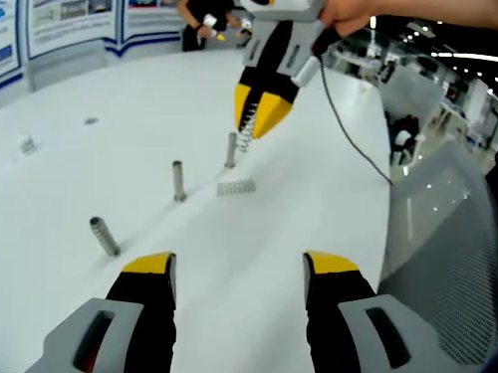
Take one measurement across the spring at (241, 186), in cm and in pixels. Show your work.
Real size ≈ 5.2 cm
Endpoints: (217, 190), (255, 185)
Apparent size = sqrt((255 - 217)^2 + (190 - 185)^2) = 38 px
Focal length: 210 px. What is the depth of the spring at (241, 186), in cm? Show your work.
Depth = focal length * real size / apparent size = 210 * 5.2 / 38 = 28.7 cm
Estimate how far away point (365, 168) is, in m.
0.373
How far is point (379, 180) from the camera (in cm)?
34.7
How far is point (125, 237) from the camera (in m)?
0.205
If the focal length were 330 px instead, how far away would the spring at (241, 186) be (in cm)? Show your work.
Depth = focal length * real size / apparent size = 330 * 5.2 / 38 = 45.2 cm
